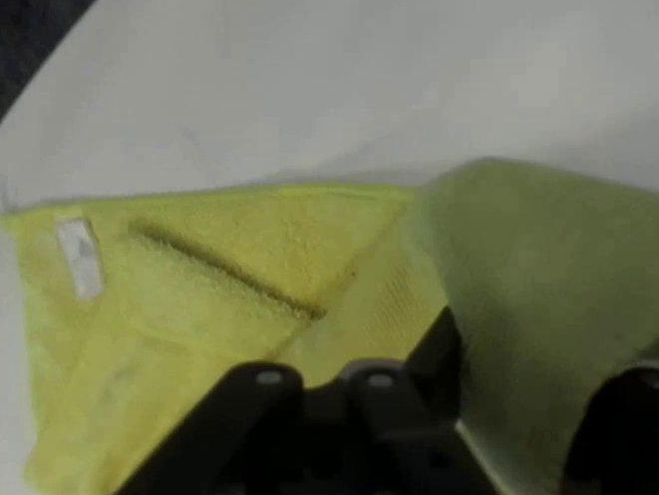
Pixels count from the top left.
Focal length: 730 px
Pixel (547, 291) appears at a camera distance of 14.1 cm.
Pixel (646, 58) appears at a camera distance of 22.3 cm.
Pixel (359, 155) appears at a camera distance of 27.1 cm.
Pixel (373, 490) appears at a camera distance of 11.2 cm.
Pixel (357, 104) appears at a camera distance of 27.0 cm.
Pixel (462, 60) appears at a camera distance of 24.9 cm.
